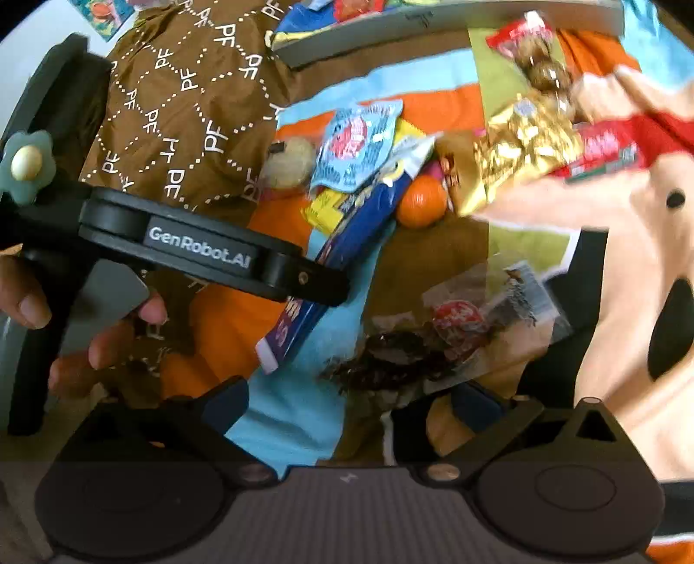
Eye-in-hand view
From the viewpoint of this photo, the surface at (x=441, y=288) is 15.5 cm away.
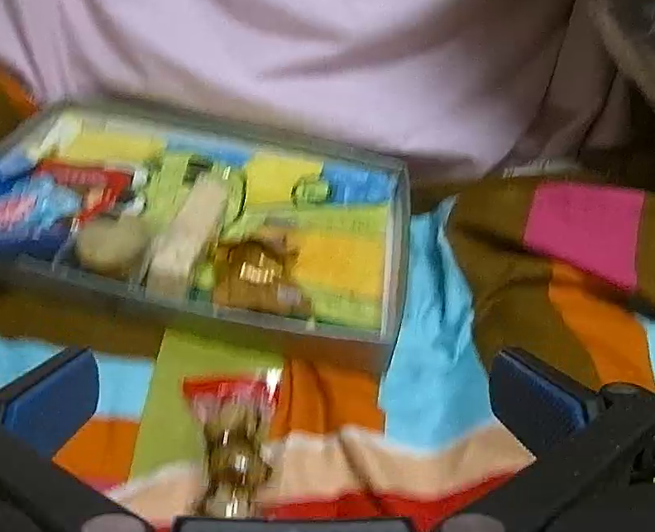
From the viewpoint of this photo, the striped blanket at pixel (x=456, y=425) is 35.6 cm away.
